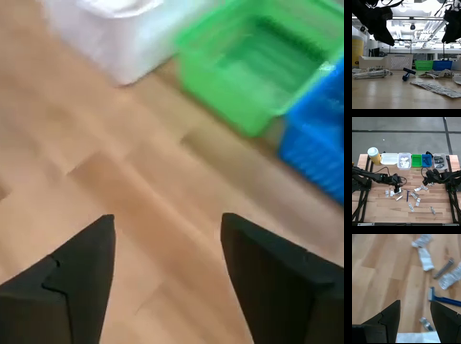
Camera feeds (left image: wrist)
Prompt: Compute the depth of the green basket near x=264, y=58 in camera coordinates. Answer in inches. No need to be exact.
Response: 13 in

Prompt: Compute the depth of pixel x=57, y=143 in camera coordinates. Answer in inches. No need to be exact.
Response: 11 in

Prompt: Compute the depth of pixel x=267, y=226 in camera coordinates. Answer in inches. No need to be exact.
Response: 10 in

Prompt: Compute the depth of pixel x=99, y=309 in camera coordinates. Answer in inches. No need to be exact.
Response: 3 in

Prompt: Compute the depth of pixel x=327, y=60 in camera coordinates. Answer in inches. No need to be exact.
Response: 13 in

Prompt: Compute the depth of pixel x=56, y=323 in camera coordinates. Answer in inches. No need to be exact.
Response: 2 in

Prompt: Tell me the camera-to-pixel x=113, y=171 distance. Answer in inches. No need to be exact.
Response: 10 in

